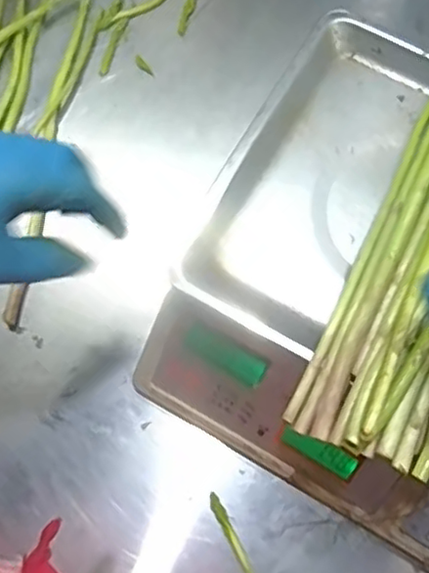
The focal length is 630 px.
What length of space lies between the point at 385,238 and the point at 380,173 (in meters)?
0.07

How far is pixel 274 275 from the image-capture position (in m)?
0.41

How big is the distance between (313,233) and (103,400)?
0.671ft

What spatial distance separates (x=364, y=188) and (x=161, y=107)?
0.745 ft

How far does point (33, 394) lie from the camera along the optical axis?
49.6cm

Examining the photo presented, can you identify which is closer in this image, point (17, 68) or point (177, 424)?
point (177, 424)

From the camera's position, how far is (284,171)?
426 mm

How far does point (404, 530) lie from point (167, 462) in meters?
0.17

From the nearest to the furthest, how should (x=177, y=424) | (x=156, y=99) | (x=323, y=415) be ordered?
(x=323, y=415) < (x=177, y=424) < (x=156, y=99)

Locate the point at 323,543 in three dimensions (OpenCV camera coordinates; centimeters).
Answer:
(7.9, 17.9, 45.6)

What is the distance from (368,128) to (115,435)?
0.29 metres

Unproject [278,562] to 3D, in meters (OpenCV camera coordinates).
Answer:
(0.046, 0.191, 0.457)

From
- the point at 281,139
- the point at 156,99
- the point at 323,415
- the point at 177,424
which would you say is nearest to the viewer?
the point at 323,415

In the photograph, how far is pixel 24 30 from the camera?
573 millimetres

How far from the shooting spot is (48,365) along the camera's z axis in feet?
1.64

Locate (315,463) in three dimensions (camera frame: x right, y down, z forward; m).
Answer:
(0.071, 0.123, 0.447)

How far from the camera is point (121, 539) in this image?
18.33 inches

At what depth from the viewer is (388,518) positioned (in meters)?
0.43

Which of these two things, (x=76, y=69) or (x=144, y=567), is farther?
(x=76, y=69)

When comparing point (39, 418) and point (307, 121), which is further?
point (39, 418)

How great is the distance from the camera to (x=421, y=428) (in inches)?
13.48

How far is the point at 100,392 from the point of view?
493 mm

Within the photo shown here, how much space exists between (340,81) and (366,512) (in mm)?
306
